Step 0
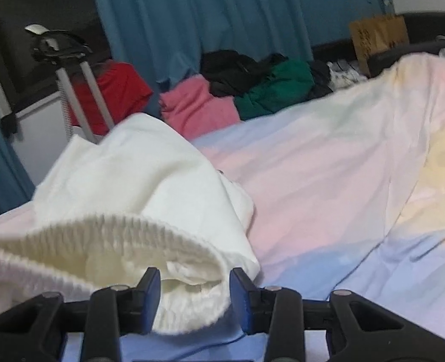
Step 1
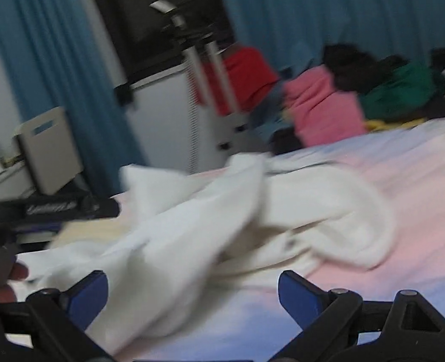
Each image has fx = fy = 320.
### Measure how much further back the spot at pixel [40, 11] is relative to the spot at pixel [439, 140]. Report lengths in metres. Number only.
1.1

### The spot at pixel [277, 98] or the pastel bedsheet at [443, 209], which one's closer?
pastel bedsheet at [443, 209]

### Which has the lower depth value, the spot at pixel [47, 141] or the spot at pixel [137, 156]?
spot at pixel [47, 141]

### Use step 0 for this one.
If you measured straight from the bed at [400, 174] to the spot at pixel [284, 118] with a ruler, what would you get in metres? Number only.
0.3

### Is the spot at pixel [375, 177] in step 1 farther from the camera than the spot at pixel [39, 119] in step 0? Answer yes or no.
No.

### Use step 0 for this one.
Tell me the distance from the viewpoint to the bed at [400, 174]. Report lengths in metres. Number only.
0.3

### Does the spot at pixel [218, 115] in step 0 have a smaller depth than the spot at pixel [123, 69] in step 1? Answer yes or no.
Yes.

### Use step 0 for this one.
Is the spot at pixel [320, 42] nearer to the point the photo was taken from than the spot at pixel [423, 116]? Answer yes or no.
No.

